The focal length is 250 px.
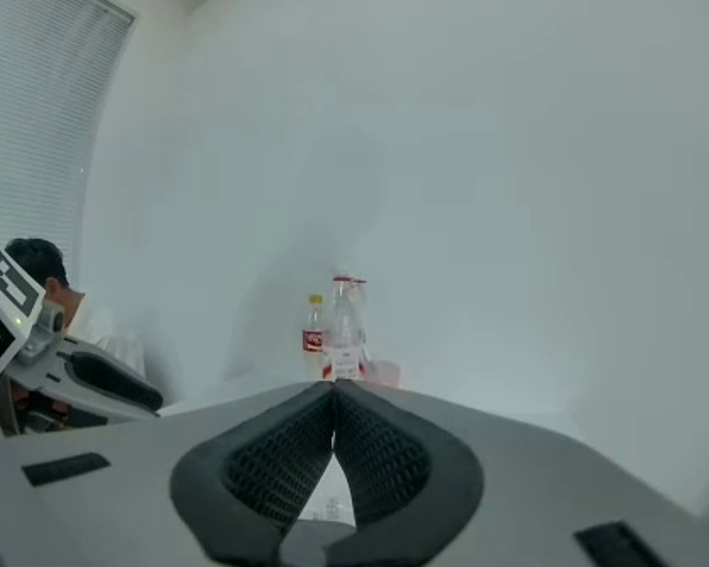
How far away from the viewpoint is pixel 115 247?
83.9 cm

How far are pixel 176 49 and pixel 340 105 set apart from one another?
3.798 ft

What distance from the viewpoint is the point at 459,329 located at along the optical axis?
0.500m

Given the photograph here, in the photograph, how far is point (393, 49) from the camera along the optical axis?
1.614 feet

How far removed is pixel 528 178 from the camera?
428mm

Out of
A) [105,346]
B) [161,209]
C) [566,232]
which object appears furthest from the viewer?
[161,209]

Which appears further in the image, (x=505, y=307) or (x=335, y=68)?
(x=335, y=68)

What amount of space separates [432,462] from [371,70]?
73.8cm

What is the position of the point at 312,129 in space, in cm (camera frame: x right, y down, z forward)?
(-10.6, -39.4, 58.0)

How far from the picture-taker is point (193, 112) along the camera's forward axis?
746 mm

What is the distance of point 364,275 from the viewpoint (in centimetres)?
55.7

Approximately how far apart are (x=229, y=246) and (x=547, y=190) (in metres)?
0.798

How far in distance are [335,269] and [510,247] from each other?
1.207 ft

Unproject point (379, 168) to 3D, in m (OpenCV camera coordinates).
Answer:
(0.058, -0.253, 0.529)

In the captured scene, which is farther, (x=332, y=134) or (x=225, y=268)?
(x=225, y=268)

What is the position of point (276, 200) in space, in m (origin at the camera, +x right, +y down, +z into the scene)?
(-0.203, -0.215, 0.625)

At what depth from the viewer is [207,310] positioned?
0.741 meters

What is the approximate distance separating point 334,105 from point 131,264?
106.1 centimetres

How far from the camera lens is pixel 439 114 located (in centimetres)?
47.5

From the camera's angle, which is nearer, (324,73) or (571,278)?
(571,278)

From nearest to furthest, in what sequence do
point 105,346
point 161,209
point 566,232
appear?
point 566,232
point 105,346
point 161,209

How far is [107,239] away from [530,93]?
1.493 meters

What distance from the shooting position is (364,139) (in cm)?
53.5
